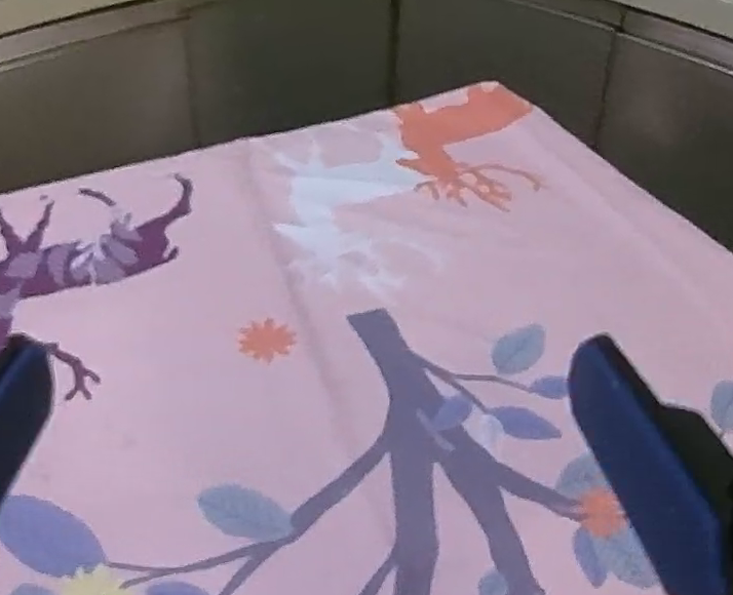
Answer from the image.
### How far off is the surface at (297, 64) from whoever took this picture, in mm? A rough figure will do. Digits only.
856

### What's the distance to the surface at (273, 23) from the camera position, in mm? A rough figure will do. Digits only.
791

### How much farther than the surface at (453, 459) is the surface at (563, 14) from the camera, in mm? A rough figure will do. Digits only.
433

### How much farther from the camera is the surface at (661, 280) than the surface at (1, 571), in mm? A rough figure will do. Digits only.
163

